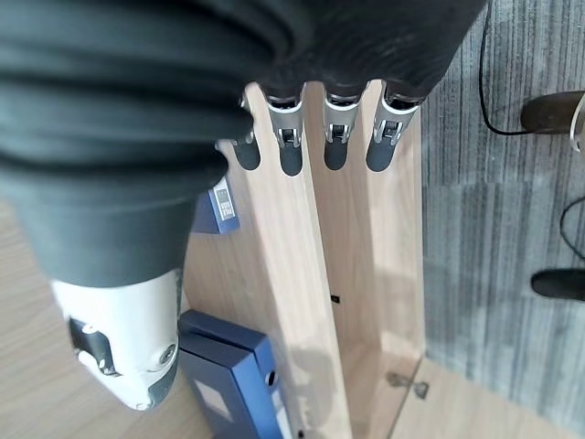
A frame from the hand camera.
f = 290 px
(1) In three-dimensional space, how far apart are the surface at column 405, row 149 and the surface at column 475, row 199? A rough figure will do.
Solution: around 0.20 metres
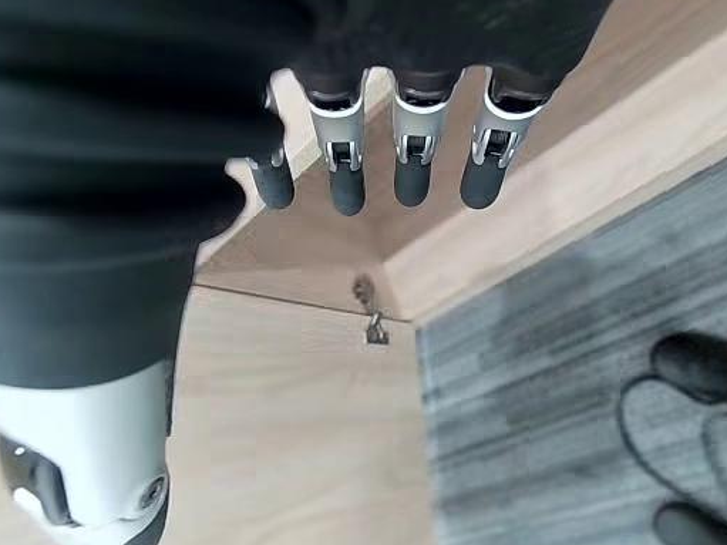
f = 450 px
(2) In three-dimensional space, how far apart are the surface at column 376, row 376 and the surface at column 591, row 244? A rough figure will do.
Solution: around 0.33 metres
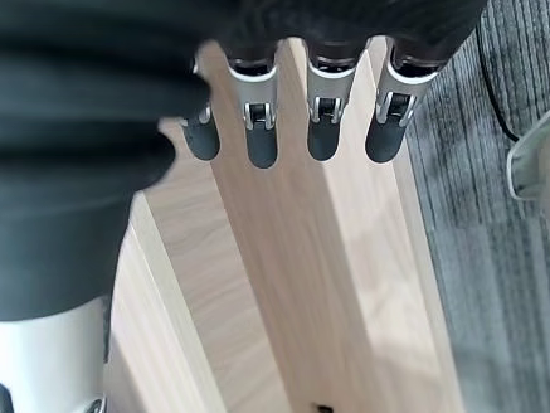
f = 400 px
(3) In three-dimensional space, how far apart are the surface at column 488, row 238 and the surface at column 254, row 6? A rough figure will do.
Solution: around 0.62 metres
